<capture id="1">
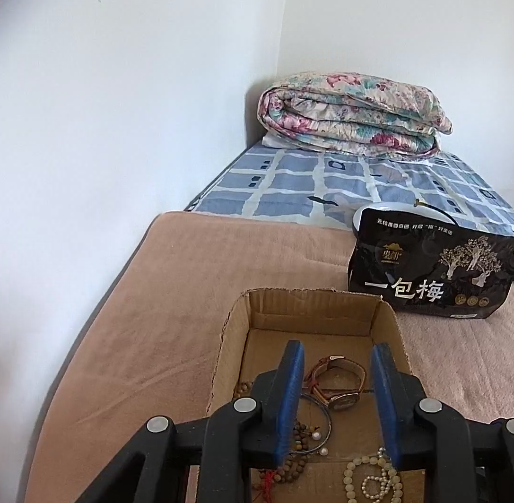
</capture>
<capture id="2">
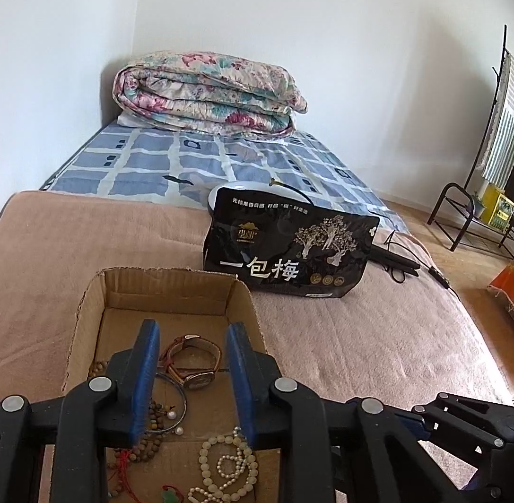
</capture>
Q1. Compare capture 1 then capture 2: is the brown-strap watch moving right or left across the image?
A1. Left.

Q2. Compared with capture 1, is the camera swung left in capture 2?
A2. No.

